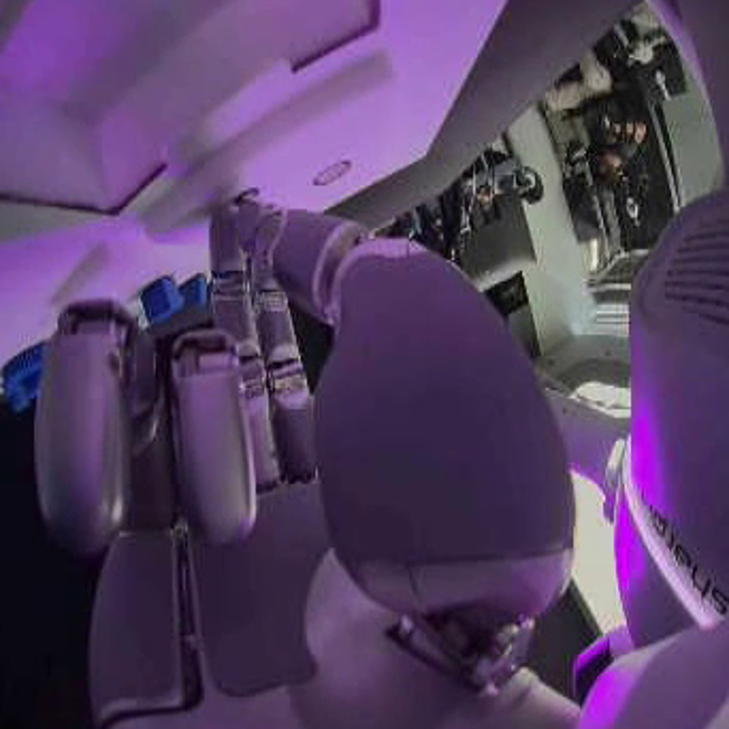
Seen from the camera, which is farther off, the point at (484, 246) or the point at (459, 122)?
=> point at (484, 246)
How far is the point at (207, 192) from where the picture was taken in cm?
=> 9.0
What distance separates the point at (416, 141) from the camera in cm?
=> 18.1
Which has more distance from the camera: the point at (512, 186) or the point at (431, 35)?
=> point at (512, 186)
